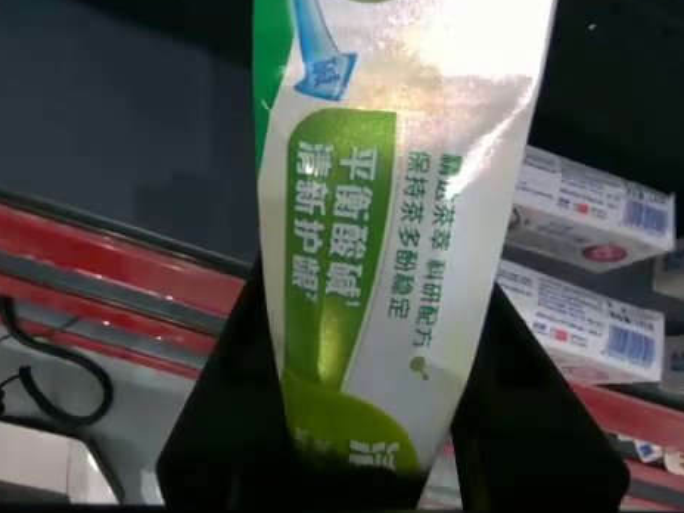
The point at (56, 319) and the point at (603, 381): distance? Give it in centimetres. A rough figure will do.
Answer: Straight line: 108 centimetres.
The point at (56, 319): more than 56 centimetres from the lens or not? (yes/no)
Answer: Yes.
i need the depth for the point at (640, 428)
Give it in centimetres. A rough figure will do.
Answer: Somewhere near 38 centimetres.
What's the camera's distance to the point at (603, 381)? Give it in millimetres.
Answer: 324 millimetres or so.
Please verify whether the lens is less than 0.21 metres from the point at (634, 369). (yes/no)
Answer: No.
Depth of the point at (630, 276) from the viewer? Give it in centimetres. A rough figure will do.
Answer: It's roughly 39 centimetres from the lens.
